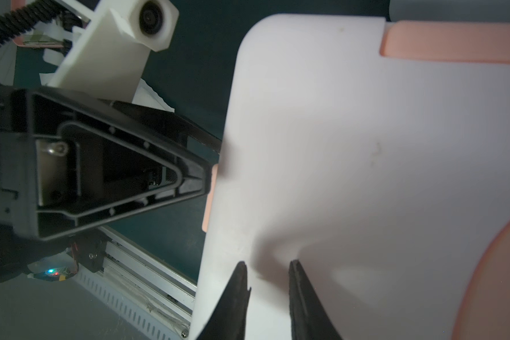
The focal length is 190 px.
<question>How far to the left or right of where the gripper is pointing is the white lid at (370,144)?</question>
<answer>Roughly 1.8 inches right for the white lid at (370,144).</answer>
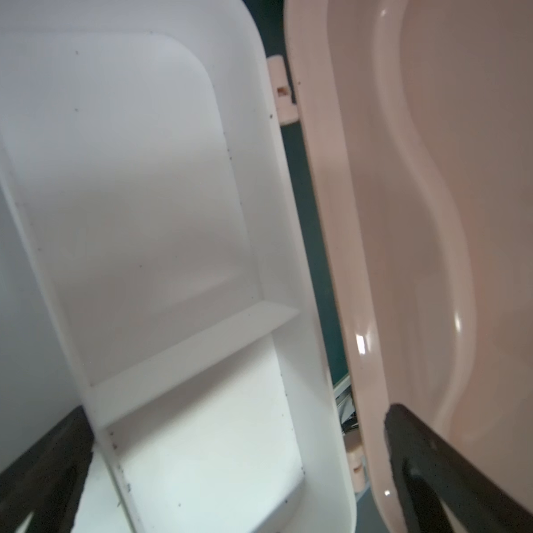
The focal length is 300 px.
<question>How far to the left or right of where the gripper is pointing is the matt white insert at (139,184)?</question>
<answer>Roughly 1.3 inches left for the matt white insert at (139,184).</answer>
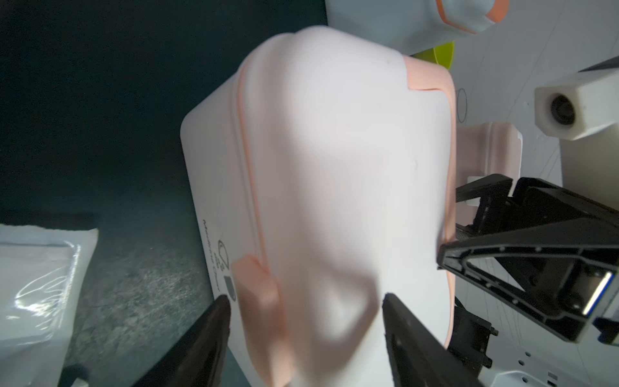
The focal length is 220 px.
<question>How far to the left or right of where the gripper is pointing is the peach latch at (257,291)?</question>
<answer>Roughly 0.8 inches left for the peach latch.</answer>
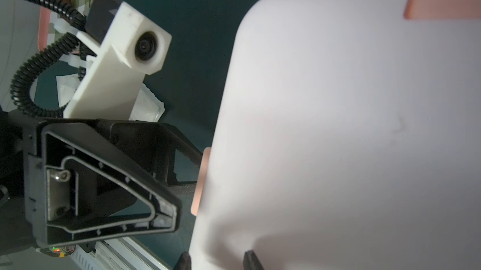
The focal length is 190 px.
<question>How far to the left or right of where the gripper is pointing is the white lid at (349,165)?</question>
<answer>Roughly 2.0 inches right for the white lid at (349,165).</answer>
